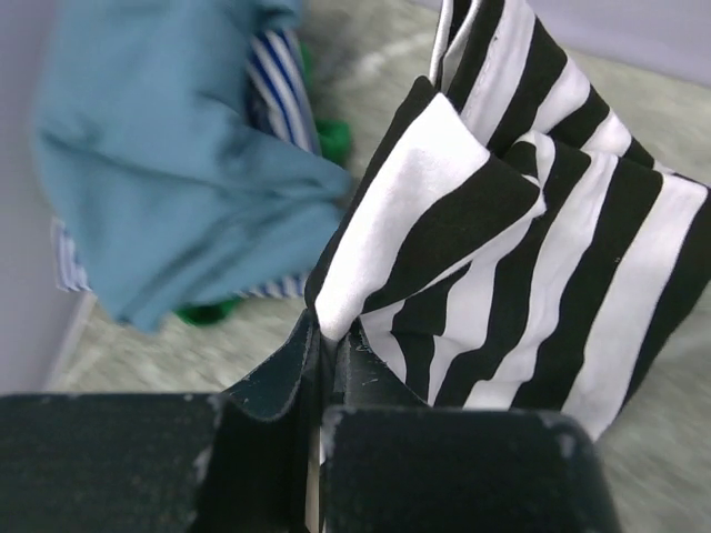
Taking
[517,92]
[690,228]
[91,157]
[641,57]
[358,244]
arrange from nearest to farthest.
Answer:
[358,244]
[517,92]
[690,228]
[641,57]
[91,157]

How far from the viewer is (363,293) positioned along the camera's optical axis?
123mm

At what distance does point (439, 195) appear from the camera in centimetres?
12.8

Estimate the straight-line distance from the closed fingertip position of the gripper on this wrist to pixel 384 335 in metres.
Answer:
0.018

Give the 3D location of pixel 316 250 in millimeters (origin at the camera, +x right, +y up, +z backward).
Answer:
(-20, 10, -229)

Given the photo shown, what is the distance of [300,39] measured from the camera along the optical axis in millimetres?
291

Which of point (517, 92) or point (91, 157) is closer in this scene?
point (517, 92)

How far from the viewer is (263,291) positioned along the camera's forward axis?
248mm

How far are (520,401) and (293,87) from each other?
0.623 ft

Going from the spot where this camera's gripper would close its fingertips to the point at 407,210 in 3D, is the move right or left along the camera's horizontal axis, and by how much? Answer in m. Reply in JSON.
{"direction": "right", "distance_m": 0.021}

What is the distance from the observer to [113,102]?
227 mm

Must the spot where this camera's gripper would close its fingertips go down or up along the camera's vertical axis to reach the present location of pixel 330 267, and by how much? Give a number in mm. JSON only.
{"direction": "up", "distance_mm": 18}

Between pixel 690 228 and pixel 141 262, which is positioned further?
pixel 141 262

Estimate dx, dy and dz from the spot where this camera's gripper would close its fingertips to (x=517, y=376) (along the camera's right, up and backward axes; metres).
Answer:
(0.076, -0.029, -0.038)

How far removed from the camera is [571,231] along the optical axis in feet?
0.575

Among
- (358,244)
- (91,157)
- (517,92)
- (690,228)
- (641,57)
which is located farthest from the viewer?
(91,157)

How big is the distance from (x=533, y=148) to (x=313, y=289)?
0.319ft

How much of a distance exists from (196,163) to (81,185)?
0.095m

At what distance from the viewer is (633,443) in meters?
0.202

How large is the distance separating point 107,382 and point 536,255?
1.074 ft

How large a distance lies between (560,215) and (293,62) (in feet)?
0.515

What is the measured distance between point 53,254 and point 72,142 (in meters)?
0.157

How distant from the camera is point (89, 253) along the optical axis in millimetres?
245

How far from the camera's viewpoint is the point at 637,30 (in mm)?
202

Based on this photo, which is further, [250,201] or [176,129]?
[250,201]

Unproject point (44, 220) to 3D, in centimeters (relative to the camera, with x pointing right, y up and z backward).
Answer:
(-24.6, 3.9, -34.3)

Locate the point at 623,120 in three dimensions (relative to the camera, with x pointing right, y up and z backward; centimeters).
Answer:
(13.4, 7.4, -21.3)
